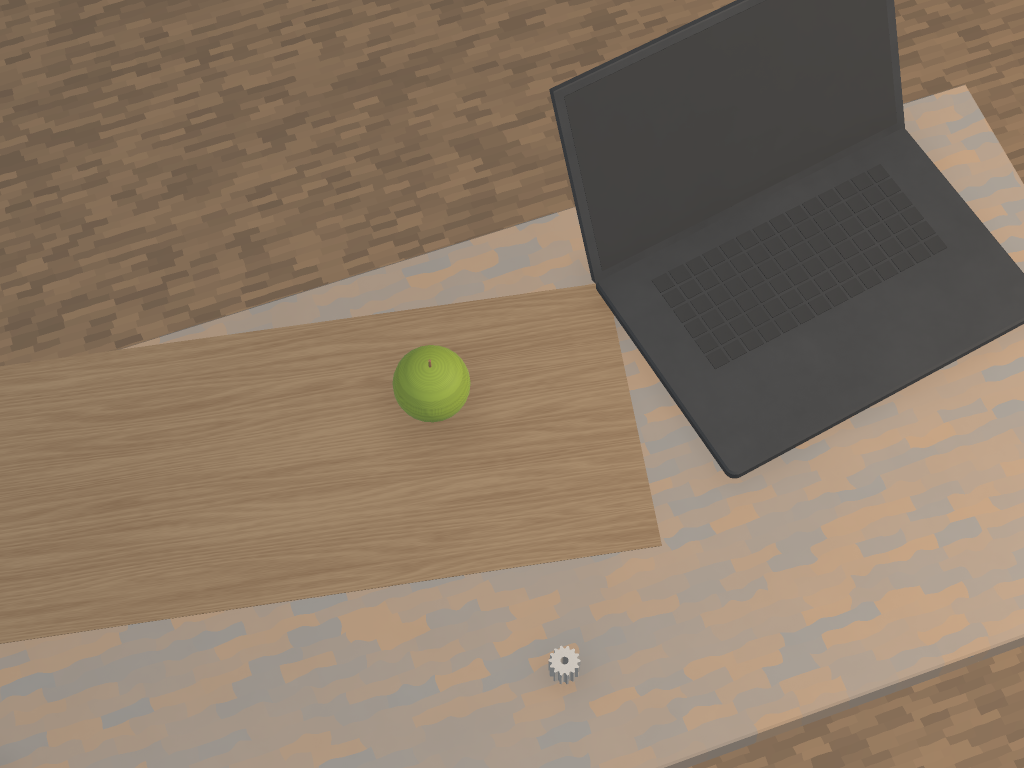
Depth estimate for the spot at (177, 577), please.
Approx. 1.79 meters.
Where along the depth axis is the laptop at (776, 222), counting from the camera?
Approx. 1.95 meters.
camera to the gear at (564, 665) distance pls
Approx. 1.73 meters.
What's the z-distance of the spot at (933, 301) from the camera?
Approx. 1.91 meters.
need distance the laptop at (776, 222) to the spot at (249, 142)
Approx. 1.19 meters.
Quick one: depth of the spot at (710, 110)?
Approx. 1.88 meters.
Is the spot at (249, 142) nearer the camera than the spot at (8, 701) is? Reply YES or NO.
NO.
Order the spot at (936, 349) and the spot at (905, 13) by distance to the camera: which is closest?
The spot at (936, 349).
